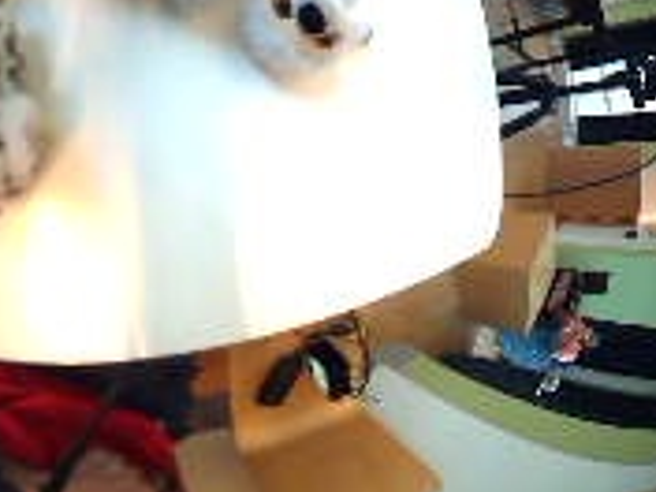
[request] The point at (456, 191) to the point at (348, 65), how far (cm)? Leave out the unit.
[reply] 25
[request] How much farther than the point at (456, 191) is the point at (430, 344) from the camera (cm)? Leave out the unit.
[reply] 111
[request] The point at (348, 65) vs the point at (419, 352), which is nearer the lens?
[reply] point at (348, 65)
